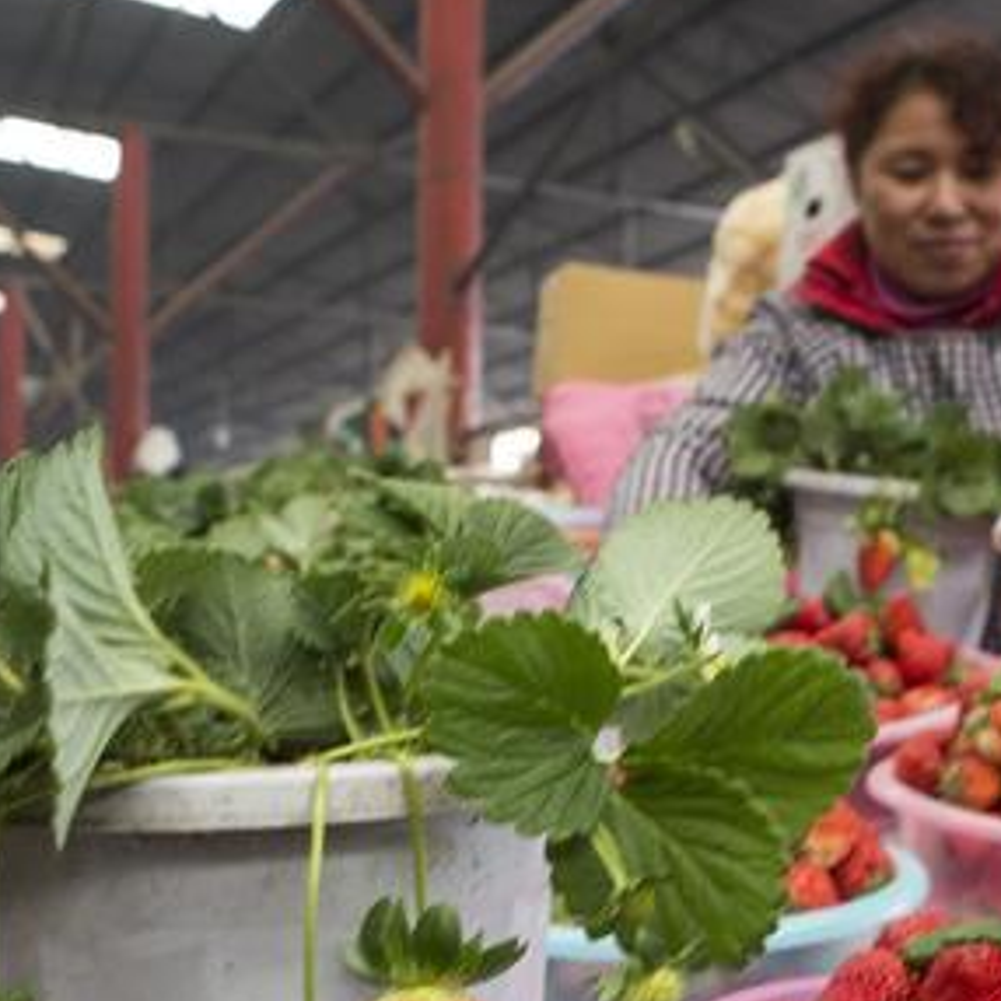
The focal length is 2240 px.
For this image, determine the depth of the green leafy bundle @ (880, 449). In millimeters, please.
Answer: around 1867mm
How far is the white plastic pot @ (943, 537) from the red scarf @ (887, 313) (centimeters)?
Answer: around 45.4cm
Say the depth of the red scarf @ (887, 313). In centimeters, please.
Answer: around 216.5cm
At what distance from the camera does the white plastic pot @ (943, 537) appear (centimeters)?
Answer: around 178.5cm
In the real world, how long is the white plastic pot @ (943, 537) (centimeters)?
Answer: around 18.5cm
